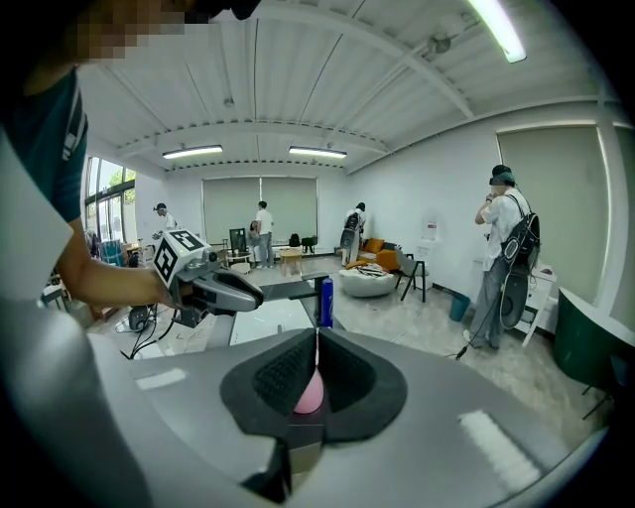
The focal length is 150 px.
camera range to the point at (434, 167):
7.1 ft
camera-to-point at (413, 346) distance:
4.1 ft
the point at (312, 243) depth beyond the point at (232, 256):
4.9 ft
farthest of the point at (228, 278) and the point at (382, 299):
the point at (382, 299)
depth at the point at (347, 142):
8.7 ft
